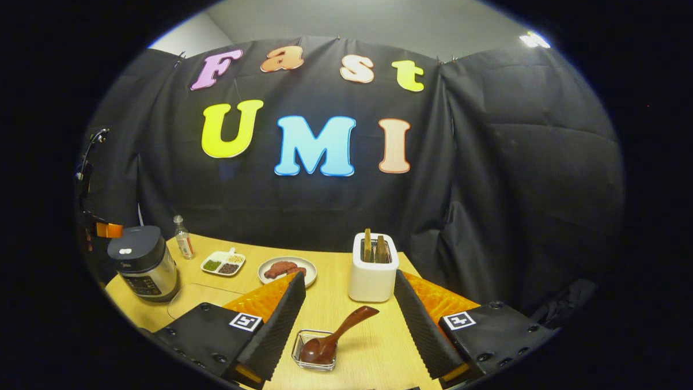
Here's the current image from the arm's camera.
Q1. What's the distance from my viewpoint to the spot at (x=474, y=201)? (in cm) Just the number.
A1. 72.3

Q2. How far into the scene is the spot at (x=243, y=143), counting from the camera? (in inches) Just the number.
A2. 28.4

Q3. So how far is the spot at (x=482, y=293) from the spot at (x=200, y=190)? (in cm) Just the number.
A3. 142.8

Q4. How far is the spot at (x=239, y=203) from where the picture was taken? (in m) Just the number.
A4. 0.759

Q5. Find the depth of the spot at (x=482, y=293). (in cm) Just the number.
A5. 54.8

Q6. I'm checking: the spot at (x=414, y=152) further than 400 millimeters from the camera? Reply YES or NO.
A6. YES.

